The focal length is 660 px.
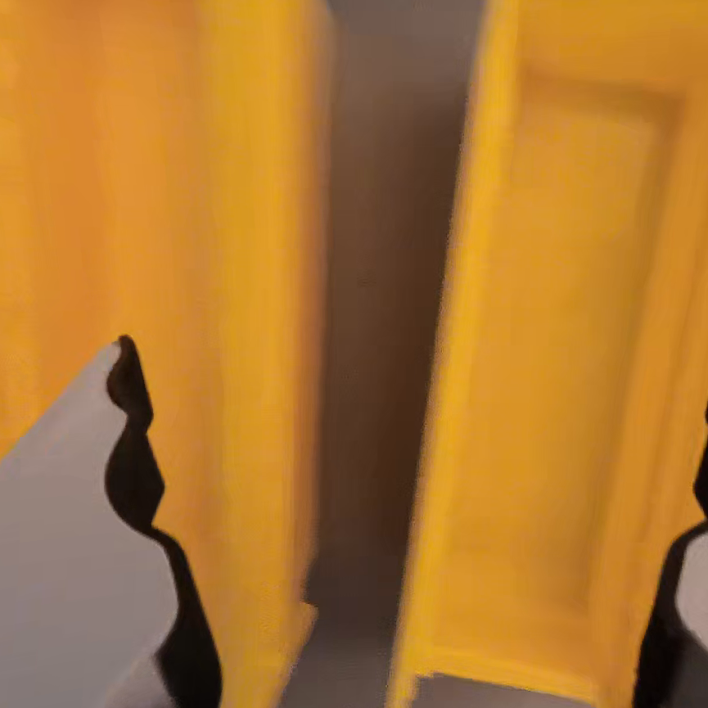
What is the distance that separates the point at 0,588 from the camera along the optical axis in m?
0.080

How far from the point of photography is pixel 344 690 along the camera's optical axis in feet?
1.201

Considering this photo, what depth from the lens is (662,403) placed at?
265 mm

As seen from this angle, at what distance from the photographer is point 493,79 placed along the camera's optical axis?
8.31 inches

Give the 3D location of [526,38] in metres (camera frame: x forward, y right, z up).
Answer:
(0.257, 0.071, 0.123)

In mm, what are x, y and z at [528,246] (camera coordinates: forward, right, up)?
(309, 86, 50)

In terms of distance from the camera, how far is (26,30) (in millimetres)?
249

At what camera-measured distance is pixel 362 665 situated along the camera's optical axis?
1.186 ft

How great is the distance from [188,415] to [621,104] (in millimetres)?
246

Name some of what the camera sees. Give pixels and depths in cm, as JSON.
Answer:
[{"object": "single yellow bin", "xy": [605, 312], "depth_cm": 30.6}]

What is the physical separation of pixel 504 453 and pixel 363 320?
0.323 ft

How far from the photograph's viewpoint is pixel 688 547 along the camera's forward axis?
0.073 metres

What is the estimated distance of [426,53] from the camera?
306mm
